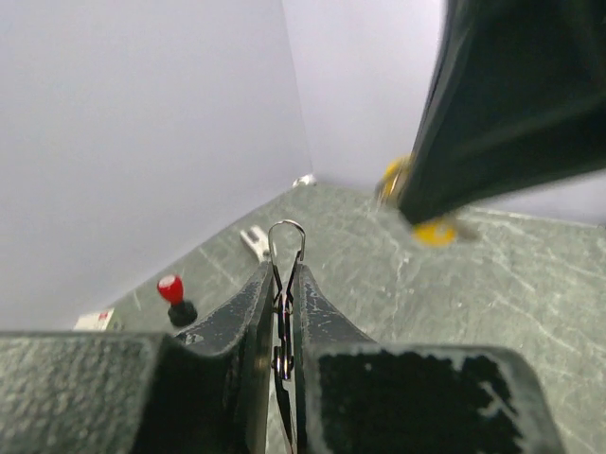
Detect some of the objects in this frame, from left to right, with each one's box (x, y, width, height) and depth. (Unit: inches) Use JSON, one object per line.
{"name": "small white object", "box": [73, 308, 50, 23], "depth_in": 21.1}
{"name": "red and black joystick", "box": [157, 274, 41, 53], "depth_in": 21.5}
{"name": "small white object", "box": [240, 225, 30, 38], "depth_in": 27.1}
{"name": "small white object", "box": [293, 174, 24, 13], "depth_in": 38.7}

